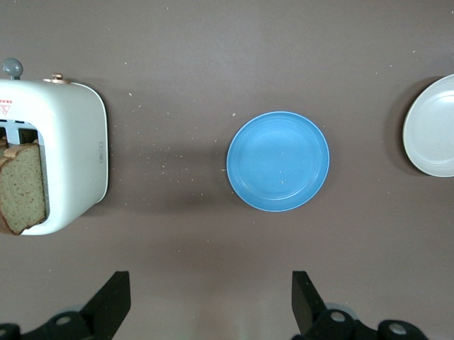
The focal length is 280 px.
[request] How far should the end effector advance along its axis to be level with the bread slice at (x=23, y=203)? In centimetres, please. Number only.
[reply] 19.0
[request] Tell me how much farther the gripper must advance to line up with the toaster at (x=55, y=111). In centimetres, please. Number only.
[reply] 21.4
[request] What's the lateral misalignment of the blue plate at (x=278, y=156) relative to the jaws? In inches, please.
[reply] right: 4.2
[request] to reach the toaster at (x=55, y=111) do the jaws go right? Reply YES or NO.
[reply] NO
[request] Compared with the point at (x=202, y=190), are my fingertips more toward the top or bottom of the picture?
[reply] bottom
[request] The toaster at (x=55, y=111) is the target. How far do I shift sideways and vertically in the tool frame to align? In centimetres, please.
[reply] left: 22.4, up: 12.7
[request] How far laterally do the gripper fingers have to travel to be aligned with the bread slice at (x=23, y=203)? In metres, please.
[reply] left: 0.258
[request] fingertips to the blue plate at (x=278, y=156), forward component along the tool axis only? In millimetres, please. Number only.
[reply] 388
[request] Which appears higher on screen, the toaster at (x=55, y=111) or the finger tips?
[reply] the toaster at (x=55, y=111)
